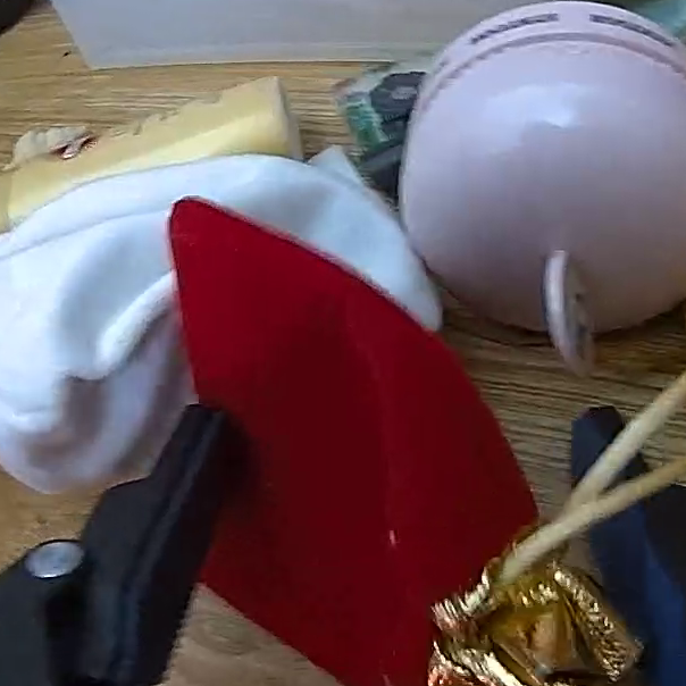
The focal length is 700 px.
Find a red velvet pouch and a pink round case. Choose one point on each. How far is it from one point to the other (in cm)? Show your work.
Red velvet pouch: pixel (385, 491), depth ≈ 9.0 cm
Pink round case: pixel (568, 168), depth ≈ 10.3 cm
Gap in the image plane ≈ 5.2 cm
Depth gap = 10.3 - 9.0 = 1.3 cm
Distance = √(gap in the image plane² + depth gap²) = √(5.2² + 1.3²) = 5.4 cm
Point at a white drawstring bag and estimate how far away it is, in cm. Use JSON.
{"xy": [64, 317], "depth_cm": 10.2}
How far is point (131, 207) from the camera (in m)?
0.124
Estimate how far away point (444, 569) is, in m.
0.090
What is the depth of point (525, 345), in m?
0.143
